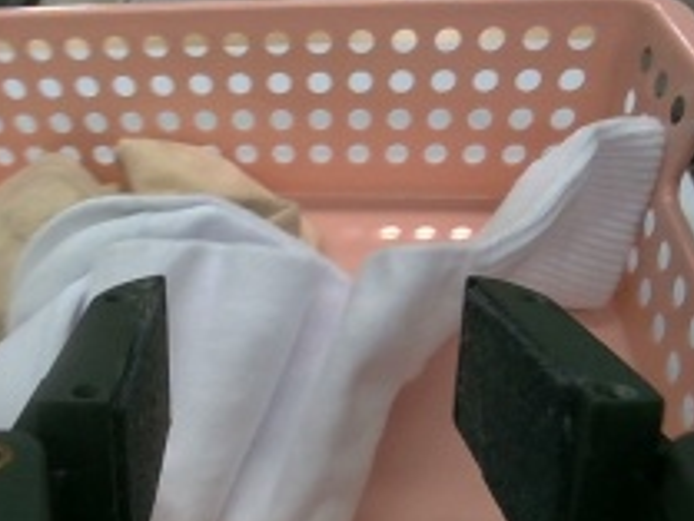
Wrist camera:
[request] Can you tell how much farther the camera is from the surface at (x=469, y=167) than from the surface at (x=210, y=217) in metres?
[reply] 0.090 metres
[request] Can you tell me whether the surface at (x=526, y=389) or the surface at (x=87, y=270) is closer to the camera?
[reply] The surface at (x=526, y=389)
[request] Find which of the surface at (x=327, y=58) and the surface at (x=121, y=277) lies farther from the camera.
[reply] The surface at (x=327, y=58)
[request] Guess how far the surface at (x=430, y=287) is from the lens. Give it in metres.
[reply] 0.175 metres
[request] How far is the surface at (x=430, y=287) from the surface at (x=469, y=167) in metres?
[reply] 0.130 metres
